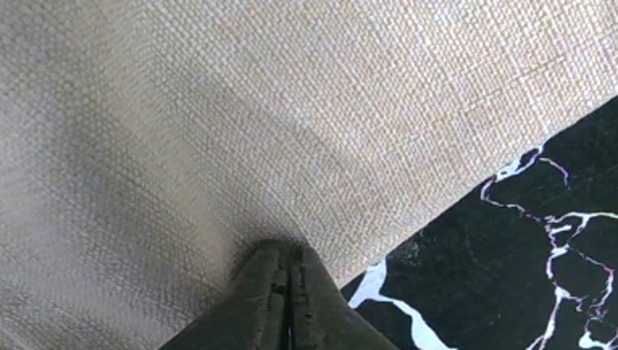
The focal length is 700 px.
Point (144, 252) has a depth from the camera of 13 cm.
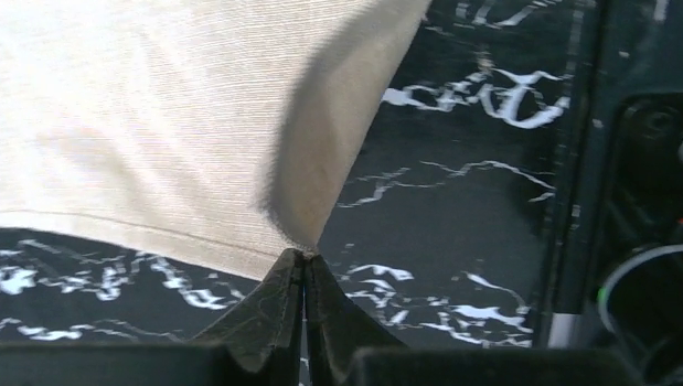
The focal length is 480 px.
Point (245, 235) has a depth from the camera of 27 cm.
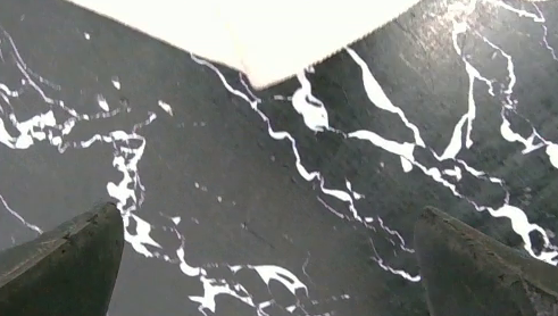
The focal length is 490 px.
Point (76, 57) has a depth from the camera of 21 cm.
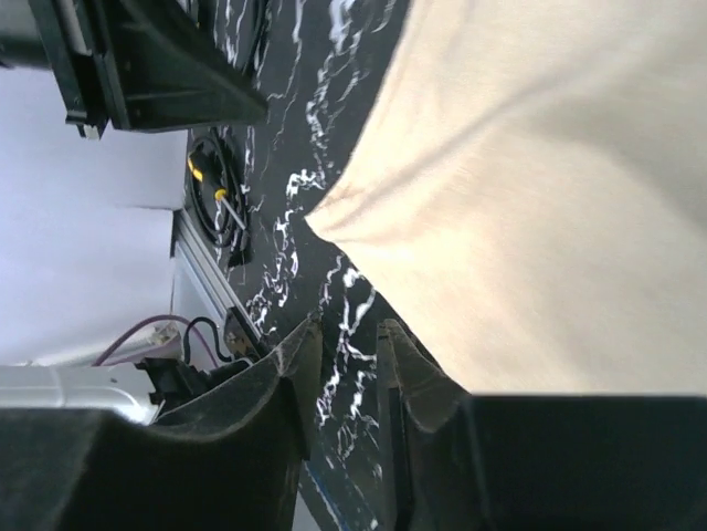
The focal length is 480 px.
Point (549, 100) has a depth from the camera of 23 cm.
